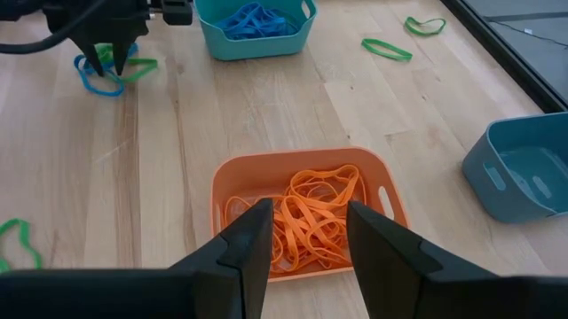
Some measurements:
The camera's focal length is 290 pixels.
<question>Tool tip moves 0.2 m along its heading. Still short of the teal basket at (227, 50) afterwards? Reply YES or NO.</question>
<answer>YES</answer>
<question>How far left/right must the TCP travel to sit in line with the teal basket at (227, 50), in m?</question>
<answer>Left by 0.085 m</answer>
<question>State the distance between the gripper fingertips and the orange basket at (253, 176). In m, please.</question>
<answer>0.161 m</answer>
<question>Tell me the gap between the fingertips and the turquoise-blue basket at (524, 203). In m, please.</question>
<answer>0.261 m</answer>
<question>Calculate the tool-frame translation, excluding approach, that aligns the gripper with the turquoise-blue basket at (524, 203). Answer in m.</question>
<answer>Right by 0.209 m / down by 0.073 m</answer>
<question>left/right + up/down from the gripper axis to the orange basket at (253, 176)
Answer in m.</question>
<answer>Left by 0.040 m / down by 0.051 m</answer>
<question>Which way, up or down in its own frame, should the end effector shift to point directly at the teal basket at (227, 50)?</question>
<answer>Up</answer>
